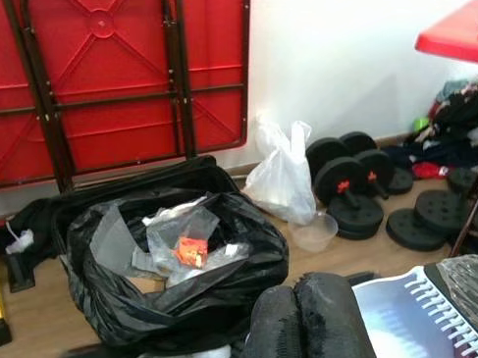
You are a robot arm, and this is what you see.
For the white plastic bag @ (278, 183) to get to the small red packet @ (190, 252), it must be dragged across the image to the left.
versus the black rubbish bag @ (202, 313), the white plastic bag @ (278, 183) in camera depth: farther
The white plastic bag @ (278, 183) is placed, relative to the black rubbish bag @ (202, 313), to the right in this shot.
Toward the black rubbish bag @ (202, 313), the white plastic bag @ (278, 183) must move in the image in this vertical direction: down.
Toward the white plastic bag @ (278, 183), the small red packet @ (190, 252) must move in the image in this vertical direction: up.
